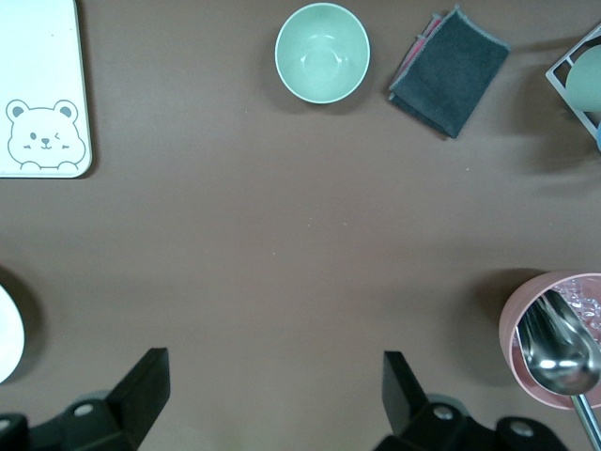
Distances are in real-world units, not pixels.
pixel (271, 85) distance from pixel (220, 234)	23.1 cm
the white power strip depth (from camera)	can't see any white power strip
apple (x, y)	not in this picture
